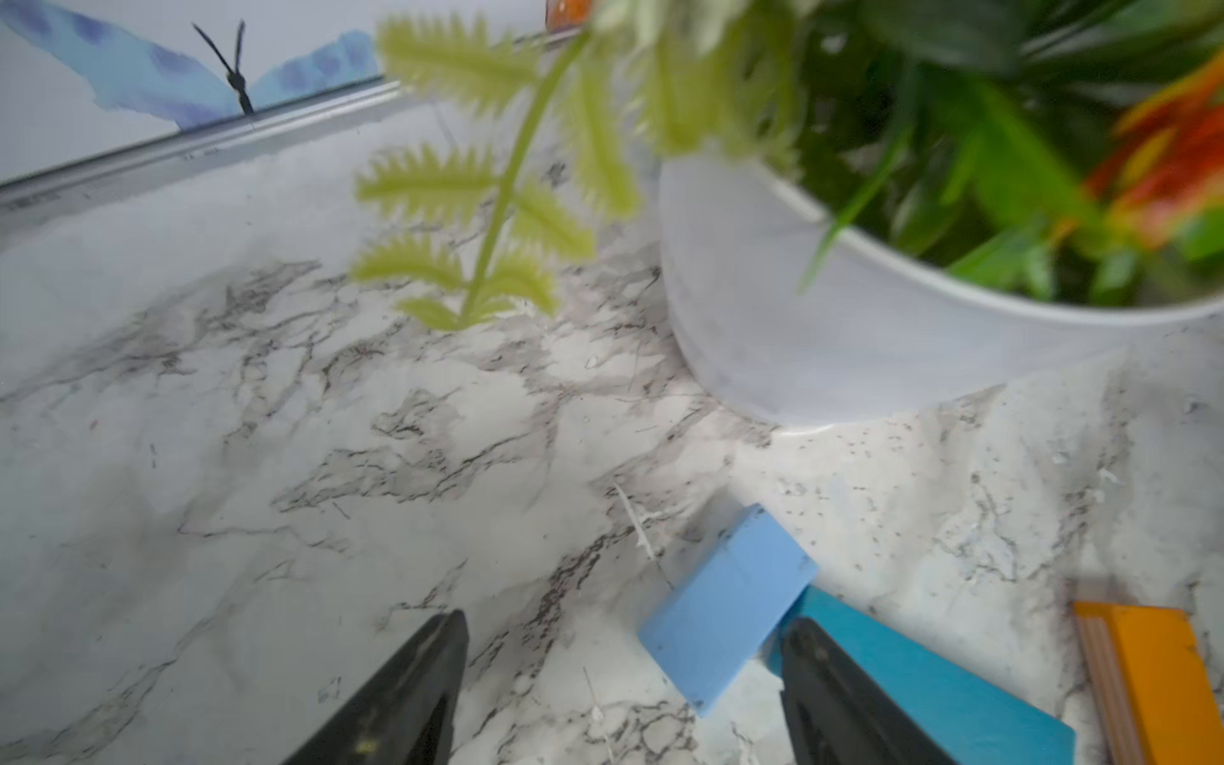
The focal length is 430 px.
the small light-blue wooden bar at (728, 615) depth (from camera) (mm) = 142
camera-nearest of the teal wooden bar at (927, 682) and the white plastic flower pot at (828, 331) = white plastic flower pot
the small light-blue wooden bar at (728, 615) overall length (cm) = 6.0
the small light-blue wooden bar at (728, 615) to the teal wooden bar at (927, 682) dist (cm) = 6.7
